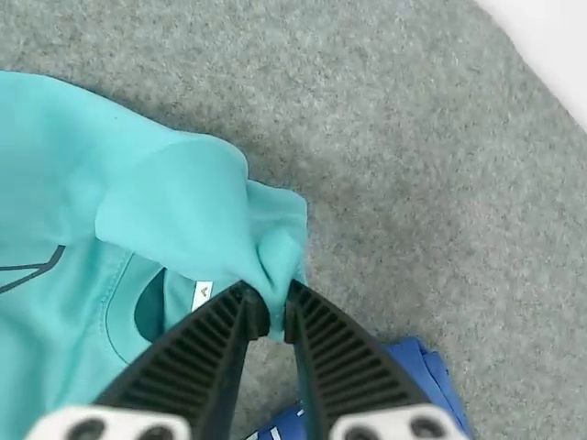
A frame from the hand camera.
Looking through the camera, the surface at (528, 50) is about 0.327 m away.
Straight-line distance, the surface at (531, 422) to the surface at (213, 268): 0.346 m.
Straight-line distance, the surface at (30, 414) to the surface at (561, 170): 0.405 m.
The surface at (561, 170) appears at a camera distance of 0.348 m.
The surface at (531, 422) lies at roughly 0.351 m from the camera.
The distance between the lens and the surface at (500, 145) is 0.326 m.
Relative to the camera, the surface at (30, 414) sits at a depth of 0.206 m.
The estimated depth of the surface at (213, 268) from the camera is 0.139 m.
